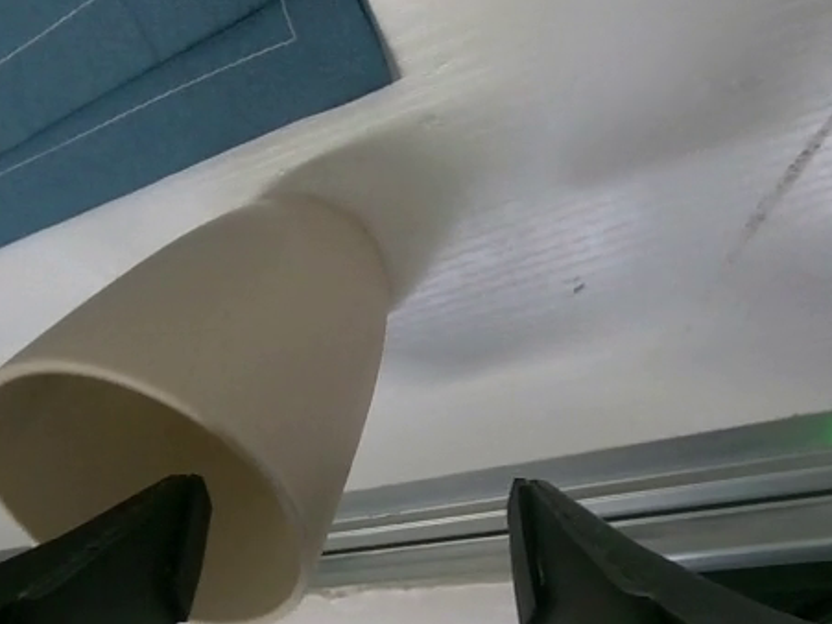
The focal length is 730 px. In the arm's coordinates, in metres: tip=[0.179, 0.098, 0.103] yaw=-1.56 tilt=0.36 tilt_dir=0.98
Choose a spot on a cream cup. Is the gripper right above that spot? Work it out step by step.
Cream cup: pixel (203, 407)
Where the gripper would land: (355, 493)
Gap right in the image ≈ -0.021 m
Gap up in the image ≈ 0.030 m
Image right, in the arm's axes = (cos(yaw), sin(yaw)) = (cos(-1.56), sin(-1.56)) = (0.011, -1.000)
Image up, in the arm's axes = (-sin(yaw), cos(yaw)) = (1.000, 0.011)
Move = gap right * image right + gap up * image up = -0.021 * (0.011, -1.000) + 0.030 * (1.000, 0.011) = (0.030, 0.021) m
New position = tip + move = (0.179, 0.098) + (0.030, 0.021) = (0.209, 0.119) m
Length of the move = sqrt(0.030^2 + 0.021^2) = 0.037 m
Lined up (within 0.02 m)? 0.037 >= 0.02, so no
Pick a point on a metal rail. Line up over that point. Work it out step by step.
Metal rail: pixel (663, 499)
Where the gripper would land: (355, 493)
Gap right in the image ≈ 0.076 m
Gap up in the image ≈ -0.072 m
Image right, in the arm's axes = (cos(yaw), sin(yaw)) = (cos(-1.56), sin(-1.56)) = (0.011, -1.000)
Image up, in the arm's axes = (-sin(yaw), cos(yaw)) = (1.000, 0.011)
Move = gap right * image right + gap up * image up = 0.076 * (0.011, -1.000) + (-0.072) * (1.000, 0.011) = (-0.071, -0.077) m
New position = tip + move = (0.179, 0.098) + (-0.071, -0.077) = (0.108, 0.021) m
Length of the move = sqrt((-0.071)^2 + (-0.077)^2) = 0.105 m
Lined up before moving (within 0.02 m)? 0.105 >= 0.02, so no
